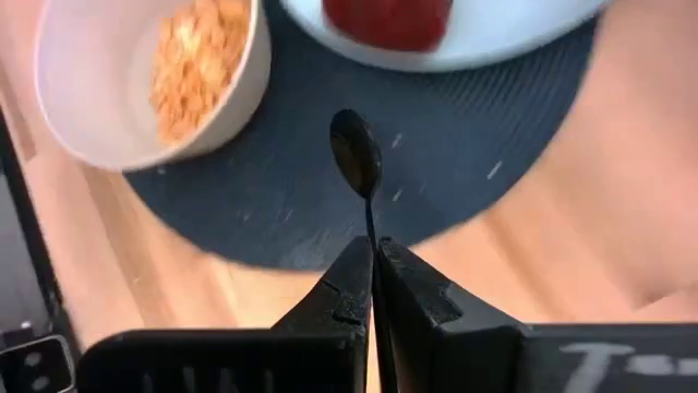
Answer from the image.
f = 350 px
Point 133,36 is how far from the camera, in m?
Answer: About 0.29 meters
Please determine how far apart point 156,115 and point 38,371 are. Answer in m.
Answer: About 0.23 meters
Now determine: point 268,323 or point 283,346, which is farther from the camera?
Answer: Point 268,323
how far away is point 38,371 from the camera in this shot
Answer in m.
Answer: About 0.28 meters
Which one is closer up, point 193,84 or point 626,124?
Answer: Point 626,124
